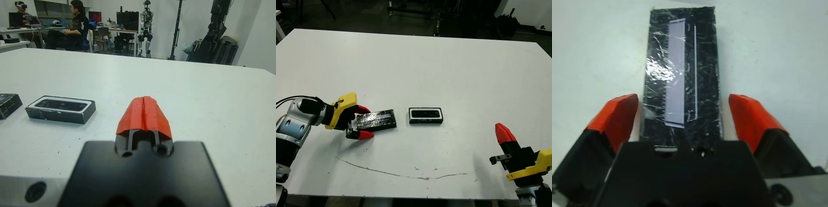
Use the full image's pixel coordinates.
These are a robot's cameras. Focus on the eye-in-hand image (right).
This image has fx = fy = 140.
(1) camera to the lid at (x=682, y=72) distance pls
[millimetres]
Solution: About 111 mm
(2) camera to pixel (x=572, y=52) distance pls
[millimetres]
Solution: About 127 mm
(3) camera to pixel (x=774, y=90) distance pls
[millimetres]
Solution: About 132 mm
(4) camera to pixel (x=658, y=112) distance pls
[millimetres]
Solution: About 102 mm
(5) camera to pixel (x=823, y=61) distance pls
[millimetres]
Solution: About 142 mm
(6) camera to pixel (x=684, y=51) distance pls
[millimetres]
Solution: About 115 mm
